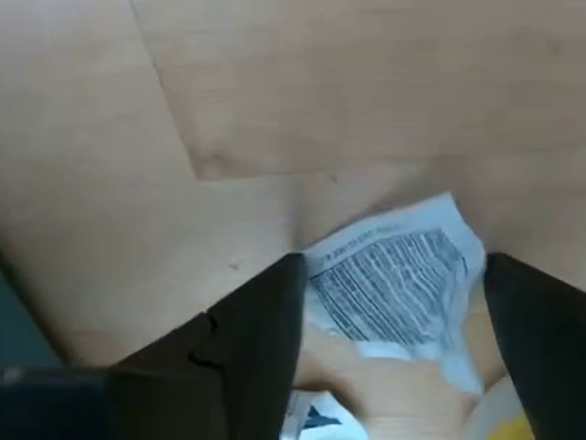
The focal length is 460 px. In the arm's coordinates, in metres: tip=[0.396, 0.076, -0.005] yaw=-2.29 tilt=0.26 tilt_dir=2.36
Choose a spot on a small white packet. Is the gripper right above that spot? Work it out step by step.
Small white packet: pixel (396, 267)
Going straight down, the gripper lands at: (394, 268)
Offset right in the image ≈ 0.000 m
Offset up in the image ≈ 0.004 m
Image right, in the arm's axes = (cos(yaw), sin(yaw)) = (cos(-2.29), sin(-2.29)) = (-0.659, -0.752)
Image up, in the arm's axes = (-sin(yaw), cos(yaw)) = (0.752, -0.659)
Move = offset right × image right + offset up × image up = 0.000 × (-0.659, -0.752) + 0.004 × (0.752, -0.659) = (0.003, -0.003) m
Target = tip + move = (0.396, 0.076) + (0.003, -0.003) = (0.399, 0.073) m
Distance to move = √(0.003² + (-0.003)²) = 0.004 m
Lined up (within 0.02 m)? 0.004 < 0.02, so yes
